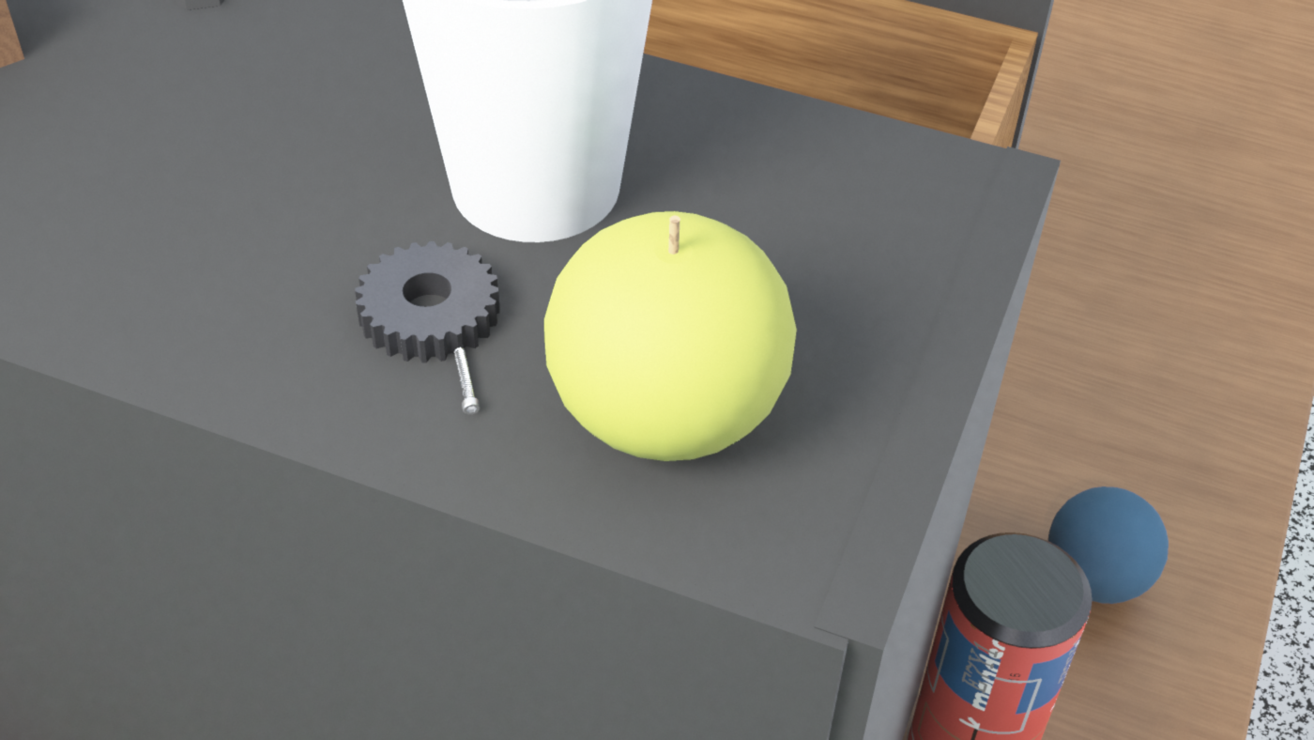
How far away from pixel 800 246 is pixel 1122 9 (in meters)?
0.719

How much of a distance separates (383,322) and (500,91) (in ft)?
0.230

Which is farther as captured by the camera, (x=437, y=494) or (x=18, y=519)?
(x=18, y=519)

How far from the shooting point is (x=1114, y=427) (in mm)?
845

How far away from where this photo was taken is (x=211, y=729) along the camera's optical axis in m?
0.557

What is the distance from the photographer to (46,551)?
1.671 ft

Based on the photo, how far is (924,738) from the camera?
0.678 metres

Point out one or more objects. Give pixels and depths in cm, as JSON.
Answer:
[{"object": "ball", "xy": [1112, 541], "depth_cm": 73.2}]

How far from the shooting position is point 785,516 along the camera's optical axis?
407 millimetres

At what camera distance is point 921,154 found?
1.659ft

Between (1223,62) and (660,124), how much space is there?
0.679 metres

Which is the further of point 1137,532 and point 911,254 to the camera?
point 1137,532

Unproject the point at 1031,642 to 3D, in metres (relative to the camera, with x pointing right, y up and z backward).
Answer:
(0.139, -0.101, -0.597)

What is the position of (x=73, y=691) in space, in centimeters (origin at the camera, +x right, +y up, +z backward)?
(-21.0, -11.6, -58.1)

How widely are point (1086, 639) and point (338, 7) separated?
17.59 inches

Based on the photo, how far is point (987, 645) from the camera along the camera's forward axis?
1.984ft

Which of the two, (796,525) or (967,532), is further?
(967,532)

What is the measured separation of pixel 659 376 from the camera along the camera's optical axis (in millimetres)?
379
